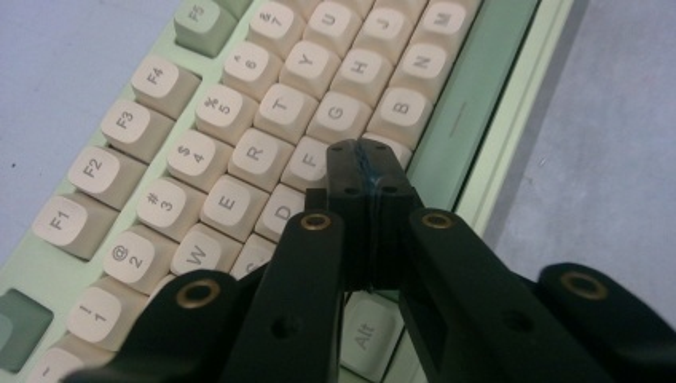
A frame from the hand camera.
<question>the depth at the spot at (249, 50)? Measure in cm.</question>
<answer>12.3 centimetres.</answer>
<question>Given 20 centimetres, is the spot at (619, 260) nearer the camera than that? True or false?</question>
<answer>True.</answer>
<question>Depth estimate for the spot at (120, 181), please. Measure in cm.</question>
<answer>11.6 centimetres.</answer>
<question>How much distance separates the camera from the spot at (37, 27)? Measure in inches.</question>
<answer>7.7 inches.</answer>
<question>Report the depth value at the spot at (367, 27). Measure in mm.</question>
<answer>124 millimetres.</answer>
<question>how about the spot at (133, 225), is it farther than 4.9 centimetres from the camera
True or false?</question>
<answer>True.</answer>
